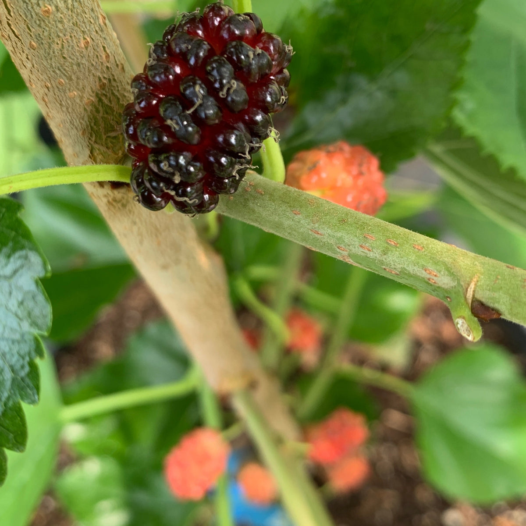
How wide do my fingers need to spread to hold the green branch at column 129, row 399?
0.3cm
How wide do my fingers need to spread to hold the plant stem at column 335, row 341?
0.3cm
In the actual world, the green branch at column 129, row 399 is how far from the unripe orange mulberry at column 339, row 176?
7.2cm
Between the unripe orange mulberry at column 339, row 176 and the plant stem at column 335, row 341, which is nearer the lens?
the unripe orange mulberry
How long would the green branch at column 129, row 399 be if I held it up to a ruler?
3.0cm
